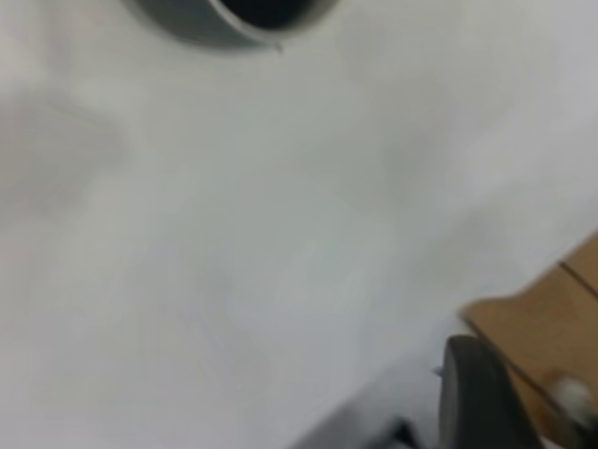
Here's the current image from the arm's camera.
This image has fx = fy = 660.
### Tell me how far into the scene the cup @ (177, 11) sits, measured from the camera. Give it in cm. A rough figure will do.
I'd say 36cm.

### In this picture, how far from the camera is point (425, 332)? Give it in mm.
The camera is 509mm from point (425, 332).

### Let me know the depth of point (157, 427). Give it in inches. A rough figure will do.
16in or so.

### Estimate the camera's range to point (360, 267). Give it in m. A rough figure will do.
About 0.47m.

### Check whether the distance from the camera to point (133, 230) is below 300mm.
Nope.

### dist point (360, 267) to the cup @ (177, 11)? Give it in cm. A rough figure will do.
My estimate is 21cm.

